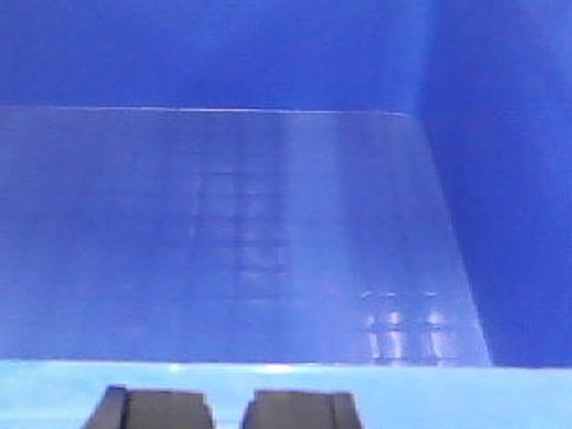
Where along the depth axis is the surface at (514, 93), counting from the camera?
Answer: 0.362 metres.
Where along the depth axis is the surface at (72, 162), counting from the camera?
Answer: 0.498 metres.
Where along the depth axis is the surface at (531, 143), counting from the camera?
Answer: 0.337 metres.
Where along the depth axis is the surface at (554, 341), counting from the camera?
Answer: 0.306 metres.
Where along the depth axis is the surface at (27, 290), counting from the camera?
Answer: 0.404 metres.
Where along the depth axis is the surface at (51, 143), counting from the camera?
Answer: 0.515 metres.
